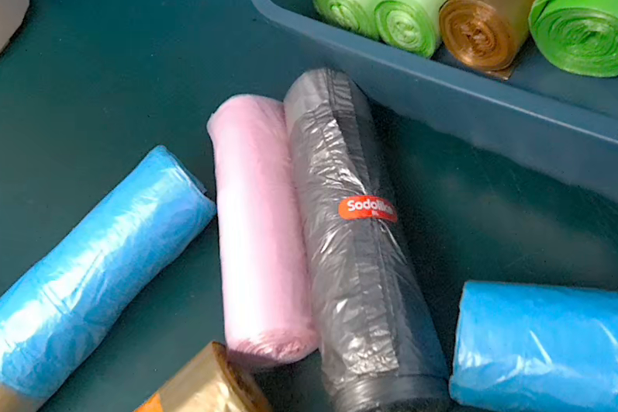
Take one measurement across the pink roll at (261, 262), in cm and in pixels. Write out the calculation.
True span ≈ 13.3 cm
Endpoints: (237, 96), (276, 364)
Apparent span = √((276 − 237)² + (364 − 96)²) = 271 px
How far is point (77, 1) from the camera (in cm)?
48.3
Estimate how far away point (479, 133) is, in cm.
23.0
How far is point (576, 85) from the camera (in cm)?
26.4
